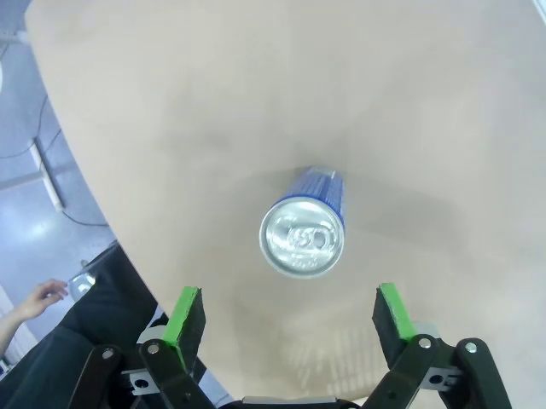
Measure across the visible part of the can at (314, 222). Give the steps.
True span ≈ 5.0 cm
Edges: (262, 222), (344, 222)
Apparent span = 344 − 262 = 82 px
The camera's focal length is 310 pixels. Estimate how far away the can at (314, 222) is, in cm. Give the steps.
Depth = focal length × true span ÷ apparent span = 310 × 5.0 ÷ 82 = 18.9 cm
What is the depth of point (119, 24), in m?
0.305
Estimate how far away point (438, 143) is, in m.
0.267
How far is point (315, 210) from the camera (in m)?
0.182
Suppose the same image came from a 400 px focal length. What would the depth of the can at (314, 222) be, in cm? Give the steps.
Depth = focal length × true span ÷ apparent span = 400 × 5.0 ÷ 82 = 24.4 cm
